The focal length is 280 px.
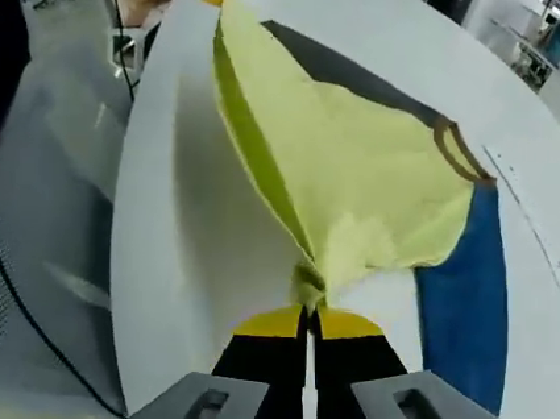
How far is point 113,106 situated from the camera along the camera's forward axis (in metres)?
0.353

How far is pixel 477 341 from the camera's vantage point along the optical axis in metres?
0.219

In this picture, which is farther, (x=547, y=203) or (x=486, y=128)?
(x=486, y=128)

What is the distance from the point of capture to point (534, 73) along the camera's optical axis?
2.035m

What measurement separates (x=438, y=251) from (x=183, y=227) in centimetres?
27.0

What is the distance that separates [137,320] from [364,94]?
0.449 meters

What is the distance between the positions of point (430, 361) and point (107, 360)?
302mm

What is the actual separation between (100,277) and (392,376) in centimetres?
28.2

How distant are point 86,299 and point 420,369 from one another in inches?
13.02

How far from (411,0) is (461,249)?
129.9 centimetres

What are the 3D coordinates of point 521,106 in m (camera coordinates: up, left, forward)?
(0.277, -0.667, 0.520)

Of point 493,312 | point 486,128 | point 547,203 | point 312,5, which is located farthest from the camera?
point 312,5

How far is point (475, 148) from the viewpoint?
1.266ft

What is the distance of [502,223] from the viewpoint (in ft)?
1.007

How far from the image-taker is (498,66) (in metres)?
0.655

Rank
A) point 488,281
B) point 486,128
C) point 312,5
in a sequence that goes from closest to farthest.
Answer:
point 488,281
point 486,128
point 312,5

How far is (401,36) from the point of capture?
24.04 inches

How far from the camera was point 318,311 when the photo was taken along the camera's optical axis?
0.107m

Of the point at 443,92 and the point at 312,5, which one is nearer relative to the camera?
the point at 443,92

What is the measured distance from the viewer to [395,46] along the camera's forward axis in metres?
0.561

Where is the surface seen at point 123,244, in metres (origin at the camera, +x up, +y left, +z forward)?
(-0.039, 0.163, 0.256)

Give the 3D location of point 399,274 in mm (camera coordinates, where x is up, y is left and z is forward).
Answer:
(-69, -121, 264)

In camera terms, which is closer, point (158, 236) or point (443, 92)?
point (158, 236)
